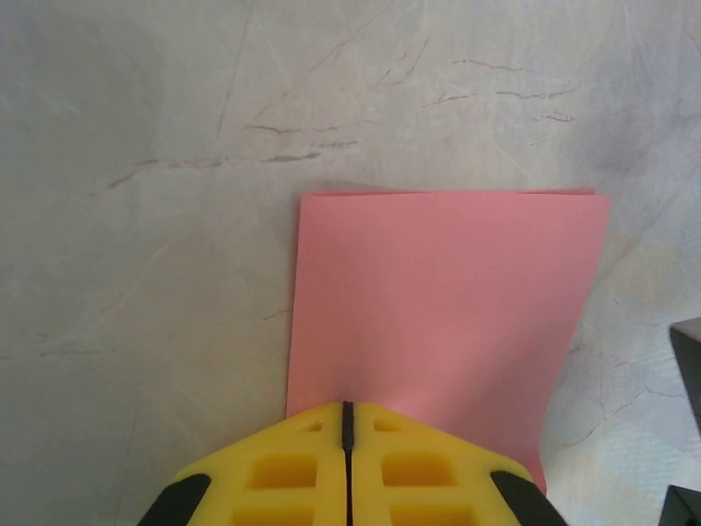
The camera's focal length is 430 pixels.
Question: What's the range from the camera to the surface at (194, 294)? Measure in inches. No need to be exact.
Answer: around 3 inches

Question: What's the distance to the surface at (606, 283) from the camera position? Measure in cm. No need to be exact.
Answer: around 15 centimetres

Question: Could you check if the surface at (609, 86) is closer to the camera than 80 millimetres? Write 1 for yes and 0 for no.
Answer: 0

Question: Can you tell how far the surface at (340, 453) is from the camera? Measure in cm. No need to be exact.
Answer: around 7 centimetres

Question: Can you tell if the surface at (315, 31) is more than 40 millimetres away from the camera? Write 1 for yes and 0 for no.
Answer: 1

